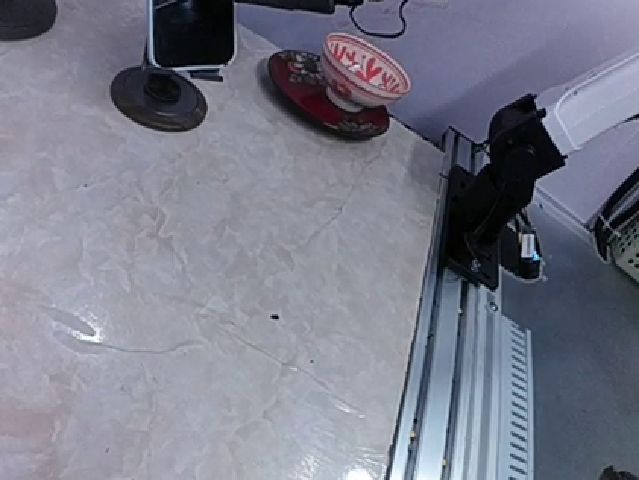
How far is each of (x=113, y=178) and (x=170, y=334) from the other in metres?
0.136

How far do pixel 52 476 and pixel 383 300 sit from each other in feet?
0.949

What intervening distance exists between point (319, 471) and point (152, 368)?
11.7cm

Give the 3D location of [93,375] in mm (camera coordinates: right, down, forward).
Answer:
(-128, 75, 278)

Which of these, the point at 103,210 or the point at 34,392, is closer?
the point at 34,392

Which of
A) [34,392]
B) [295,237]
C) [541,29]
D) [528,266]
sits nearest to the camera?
[34,392]

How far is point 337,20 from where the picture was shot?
70.3 centimetres

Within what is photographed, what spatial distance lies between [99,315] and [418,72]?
56.8 centimetres

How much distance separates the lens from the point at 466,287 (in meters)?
0.508

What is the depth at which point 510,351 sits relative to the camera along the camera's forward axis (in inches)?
18.46

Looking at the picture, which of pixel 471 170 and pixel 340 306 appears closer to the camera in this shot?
pixel 340 306

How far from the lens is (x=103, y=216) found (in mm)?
357

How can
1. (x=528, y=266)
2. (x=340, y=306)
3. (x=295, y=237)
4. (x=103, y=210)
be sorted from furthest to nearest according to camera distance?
(x=528, y=266), (x=295, y=237), (x=340, y=306), (x=103, y=210)

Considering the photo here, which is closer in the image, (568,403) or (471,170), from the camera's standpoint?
(568,403)

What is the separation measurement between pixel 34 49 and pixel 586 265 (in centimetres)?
71.8

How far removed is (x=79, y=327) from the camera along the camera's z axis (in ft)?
0.964

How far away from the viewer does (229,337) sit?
34.2 cm

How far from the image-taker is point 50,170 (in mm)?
357

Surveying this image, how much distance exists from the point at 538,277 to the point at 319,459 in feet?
1.256

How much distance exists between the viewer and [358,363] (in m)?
0.379

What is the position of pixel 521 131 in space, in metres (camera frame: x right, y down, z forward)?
(0.191, -0.105, 0.481)

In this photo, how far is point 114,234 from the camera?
1.152ft

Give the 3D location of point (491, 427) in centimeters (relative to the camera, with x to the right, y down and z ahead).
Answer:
(13.4, 14.9, 39.2)
